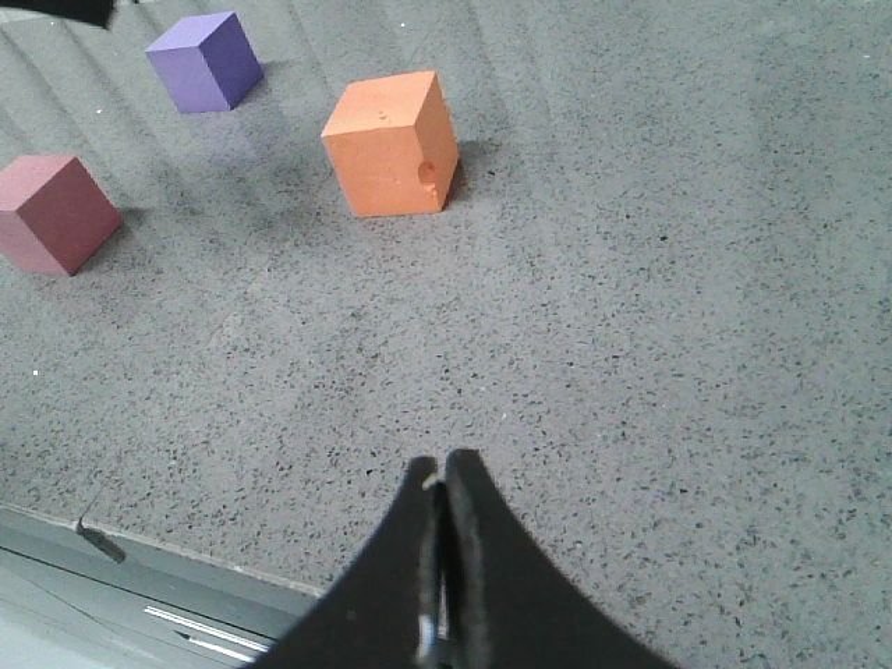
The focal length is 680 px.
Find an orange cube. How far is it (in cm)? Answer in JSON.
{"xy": [388, 138], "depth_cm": 39.2}
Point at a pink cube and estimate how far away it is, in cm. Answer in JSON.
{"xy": [57, 216], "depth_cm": 46.7}
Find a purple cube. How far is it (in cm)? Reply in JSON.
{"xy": [205, 63], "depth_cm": 57.3}
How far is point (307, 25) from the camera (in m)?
0.691
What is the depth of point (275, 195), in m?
0.486
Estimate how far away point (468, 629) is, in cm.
7.1
